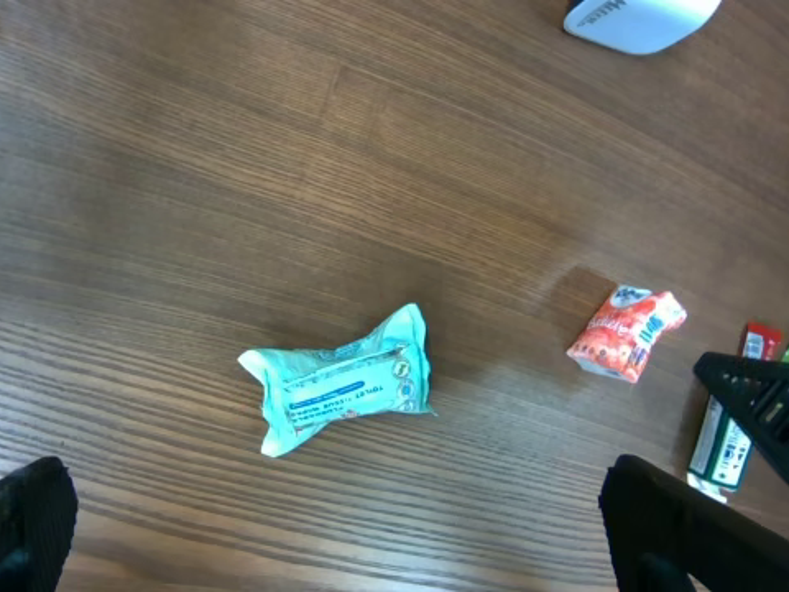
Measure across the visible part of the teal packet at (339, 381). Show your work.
Real size ≈ 10.8 cm
Edge pixels: (263, 403), (424, 357)
Size in pixels = √((424 - 263)² + (403 - 357)²) = 167 px
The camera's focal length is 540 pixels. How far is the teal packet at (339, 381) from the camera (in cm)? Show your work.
Depth = focal length × real size / size in pixels = 540 × 10.8 / 167 = 34.9 cm
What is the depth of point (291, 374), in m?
0.326
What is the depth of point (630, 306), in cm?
40.1
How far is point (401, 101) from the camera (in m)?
0.369
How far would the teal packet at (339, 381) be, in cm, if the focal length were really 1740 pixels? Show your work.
Depth = focal length × real size / size in pixels = 1740 × 10.8 / 167 = 112.5 cm
